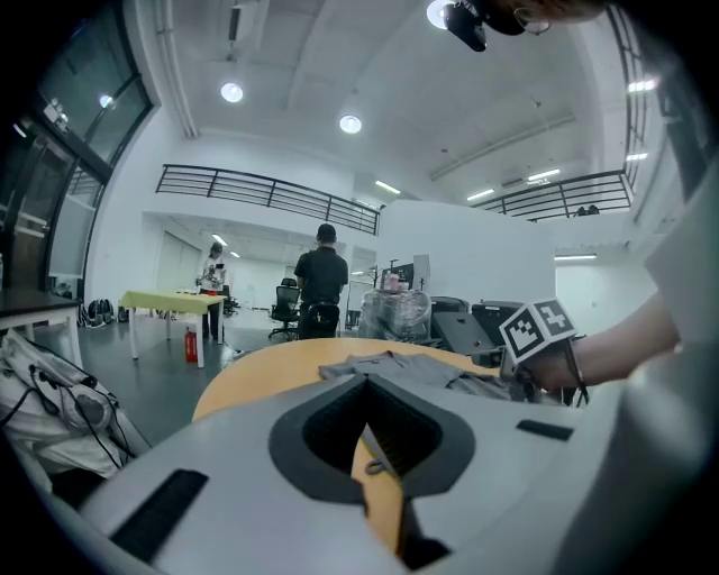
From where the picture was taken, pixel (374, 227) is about 4.95 meters away.
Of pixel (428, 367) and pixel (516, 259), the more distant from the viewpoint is pixel (516, 259).
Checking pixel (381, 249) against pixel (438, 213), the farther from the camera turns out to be pixel (381, 249).
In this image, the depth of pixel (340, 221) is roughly 4.55 meters.
